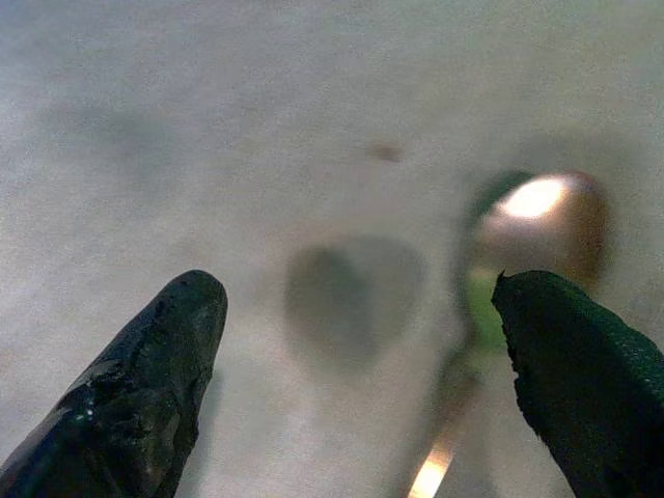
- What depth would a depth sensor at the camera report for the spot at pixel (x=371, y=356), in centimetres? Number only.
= 13.6
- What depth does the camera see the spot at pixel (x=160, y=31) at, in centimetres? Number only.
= 20.1
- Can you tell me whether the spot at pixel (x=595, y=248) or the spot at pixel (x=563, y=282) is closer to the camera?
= spot at pixel (x=563, y=282)
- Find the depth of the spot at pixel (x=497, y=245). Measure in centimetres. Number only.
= 14.7
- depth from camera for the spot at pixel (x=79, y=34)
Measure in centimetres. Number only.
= 20.2
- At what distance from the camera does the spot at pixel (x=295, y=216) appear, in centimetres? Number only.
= 15.8
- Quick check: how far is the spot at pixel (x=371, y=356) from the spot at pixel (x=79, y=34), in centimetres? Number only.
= 20.4
